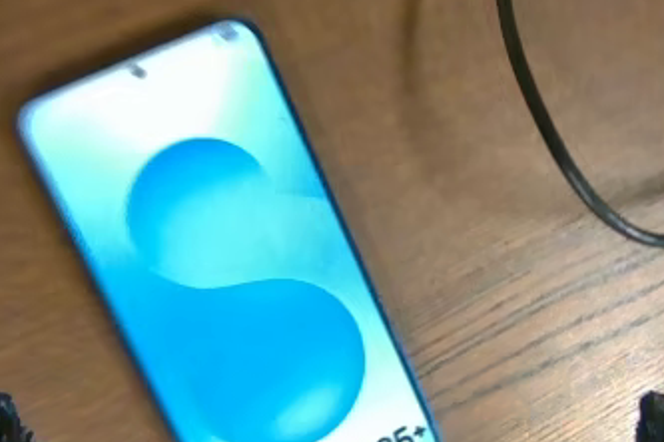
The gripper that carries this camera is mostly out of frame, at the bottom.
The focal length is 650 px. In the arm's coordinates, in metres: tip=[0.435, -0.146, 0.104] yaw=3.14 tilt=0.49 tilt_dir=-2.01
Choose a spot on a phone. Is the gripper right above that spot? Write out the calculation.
Phone: at (164, 142)
Where the gripper would land: (261, 309)
Offset right in the image ≈ -0.029 m
Offset up in the image ≈ 0.050 m
Image right, in the arm's axes = (cos(yaw), sin(yaw)) = (cos(3.14), sin(3.14)) = (-1.000, 0.002)
Image up, in the arm's axes = (-sin(yaw), cos(yaw)) = (-0.002, -1.000)
Move = offset right * image right + offset up * image up = -0.029 * (-1.000, 0.002) + 0.050 * (-0.002, -1.000) = (0.029, -0.050) m
Goal = tip + move = (0.435, -0.146) + (0.029, -0.050) = (0.464, -0.196) m
Distance to move = sqrt(0.029^2 + (-0.050)^2) = 0.058 m
Lined up (within 0.02 m)? 0.058 >= 0.02, so no
